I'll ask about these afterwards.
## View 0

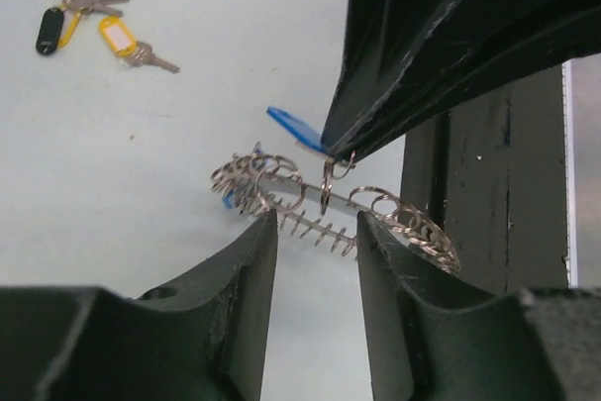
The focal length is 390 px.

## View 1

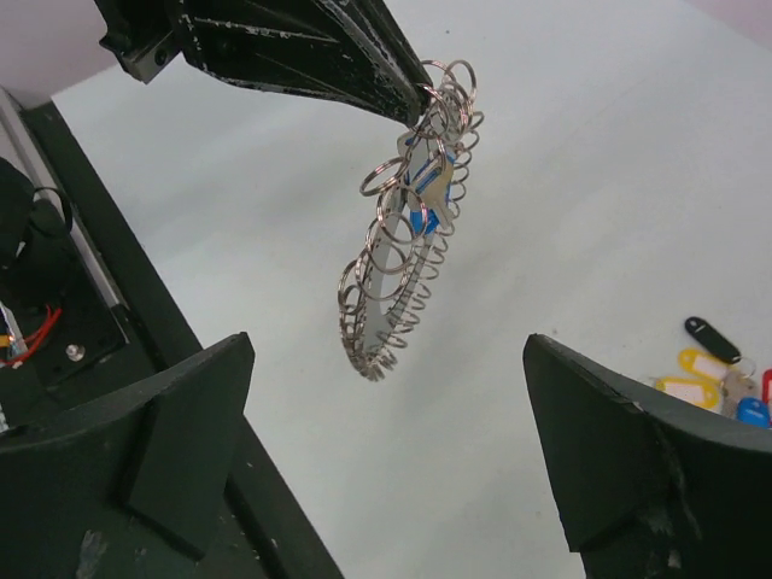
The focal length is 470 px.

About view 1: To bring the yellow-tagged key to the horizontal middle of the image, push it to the left.
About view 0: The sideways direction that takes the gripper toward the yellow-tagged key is left.
